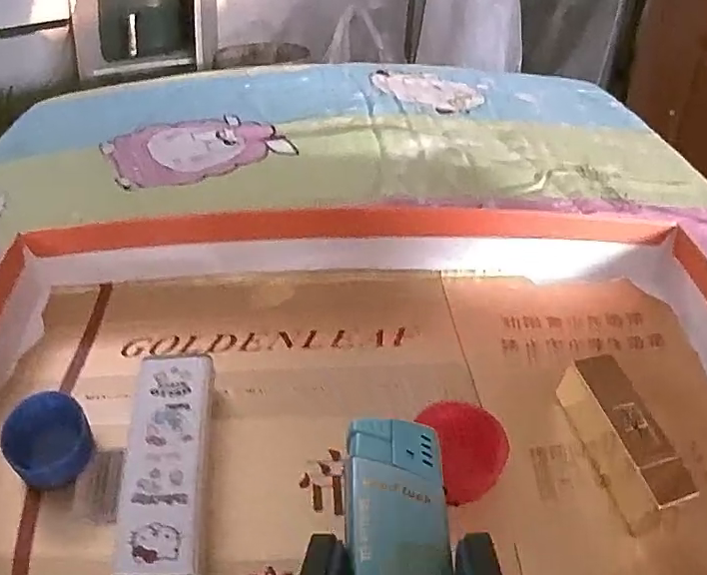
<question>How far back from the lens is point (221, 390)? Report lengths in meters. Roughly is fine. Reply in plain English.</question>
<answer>The camera is separated from point (221, 390) by 0.21m.</answer>
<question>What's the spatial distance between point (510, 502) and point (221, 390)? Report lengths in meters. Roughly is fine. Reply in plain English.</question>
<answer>A string stretched from point (510, 502) to point (221, 390) would measure 0.10m.</answer>
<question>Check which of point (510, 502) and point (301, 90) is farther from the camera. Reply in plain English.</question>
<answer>Of point (510, 502) and point (301, 90), the camera is farther from point (301, 90).</answer>
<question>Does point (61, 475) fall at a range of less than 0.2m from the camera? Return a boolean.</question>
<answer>true</answer>
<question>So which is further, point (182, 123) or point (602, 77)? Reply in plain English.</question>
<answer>Depth comparison of point (182, 123) and point (602, 77): the farther is point (602, 77).</answer>
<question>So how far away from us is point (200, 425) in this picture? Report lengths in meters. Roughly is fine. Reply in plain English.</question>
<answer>The camera sees point (200, 425) at a depth of 0.18m.</answer>
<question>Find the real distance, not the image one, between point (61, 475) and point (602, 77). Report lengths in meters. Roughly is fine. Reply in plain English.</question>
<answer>Point (602, 77) lies at a distance from point (61, 475) of about 1.22m.</answer>
